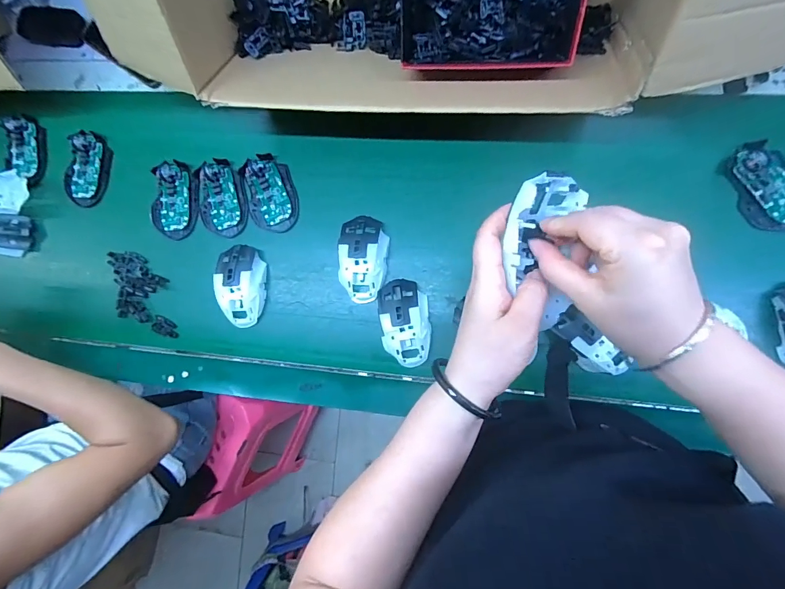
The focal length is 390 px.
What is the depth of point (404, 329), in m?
0.505
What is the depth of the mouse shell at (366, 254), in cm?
53.4
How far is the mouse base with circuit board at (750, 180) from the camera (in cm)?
47.8
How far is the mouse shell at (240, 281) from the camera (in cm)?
55.6
